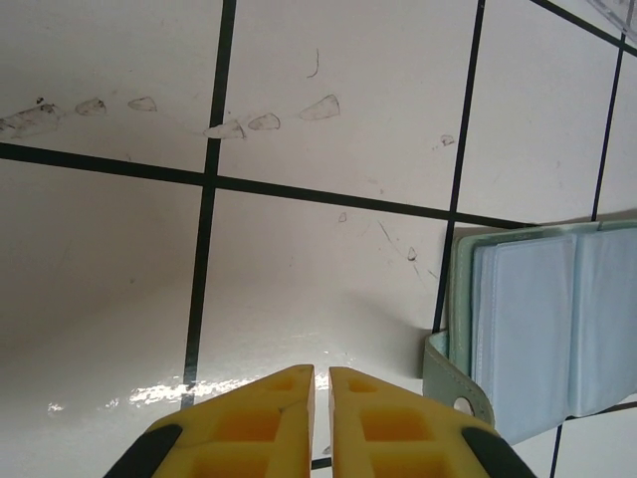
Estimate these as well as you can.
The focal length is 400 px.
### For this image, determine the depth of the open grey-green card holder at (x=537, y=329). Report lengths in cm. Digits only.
18.3

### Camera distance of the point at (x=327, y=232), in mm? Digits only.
140

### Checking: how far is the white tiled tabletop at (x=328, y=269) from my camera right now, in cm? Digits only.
14.1

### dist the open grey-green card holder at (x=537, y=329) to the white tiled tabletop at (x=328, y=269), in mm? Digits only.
112

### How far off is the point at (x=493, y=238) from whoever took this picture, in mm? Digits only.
171

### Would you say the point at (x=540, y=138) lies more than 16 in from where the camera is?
Nope.

